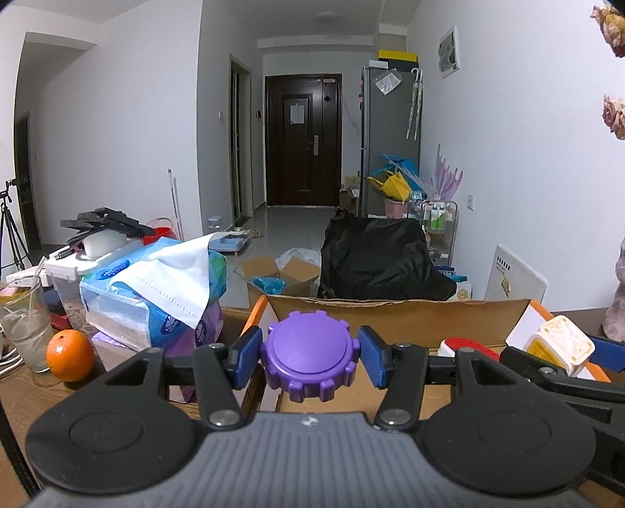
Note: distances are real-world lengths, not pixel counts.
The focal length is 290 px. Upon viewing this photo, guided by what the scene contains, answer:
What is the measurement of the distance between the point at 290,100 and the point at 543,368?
468.0 cm

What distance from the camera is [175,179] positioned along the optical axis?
2.358m

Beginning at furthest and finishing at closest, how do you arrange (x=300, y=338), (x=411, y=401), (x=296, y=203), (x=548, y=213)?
(x=296, y=203) > (x=548, y=213) > (x=300, y=338) > (x=411, y=401)

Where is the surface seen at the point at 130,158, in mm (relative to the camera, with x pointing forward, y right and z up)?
(2284, -1732, 976)

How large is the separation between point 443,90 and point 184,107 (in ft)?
6.975

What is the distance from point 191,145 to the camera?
224.6 cm

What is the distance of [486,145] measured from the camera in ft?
4.155

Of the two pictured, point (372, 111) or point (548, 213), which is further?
point (372, 111)

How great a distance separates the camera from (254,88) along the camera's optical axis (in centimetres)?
356.9

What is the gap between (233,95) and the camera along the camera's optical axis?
306.8 centimetres

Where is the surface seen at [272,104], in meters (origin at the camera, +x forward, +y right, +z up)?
(4.067, -0.612, 2.420)

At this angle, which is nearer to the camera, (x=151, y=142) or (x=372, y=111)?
(x=151, y=142)

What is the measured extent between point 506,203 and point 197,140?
7.741ft

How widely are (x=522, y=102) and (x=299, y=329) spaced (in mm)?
1350

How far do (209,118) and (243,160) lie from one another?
115.9cm

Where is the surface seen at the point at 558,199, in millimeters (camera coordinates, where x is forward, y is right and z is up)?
(738, 868, 215)

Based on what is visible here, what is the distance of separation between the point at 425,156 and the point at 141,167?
2.624m

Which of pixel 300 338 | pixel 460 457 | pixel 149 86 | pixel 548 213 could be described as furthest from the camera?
pixel 149 86

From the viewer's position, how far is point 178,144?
224.3cm

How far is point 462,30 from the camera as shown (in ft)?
4.008

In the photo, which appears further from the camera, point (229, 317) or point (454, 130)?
point (454, 130)

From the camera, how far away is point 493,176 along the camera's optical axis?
1.230 metres

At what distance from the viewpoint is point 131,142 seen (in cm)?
222.6
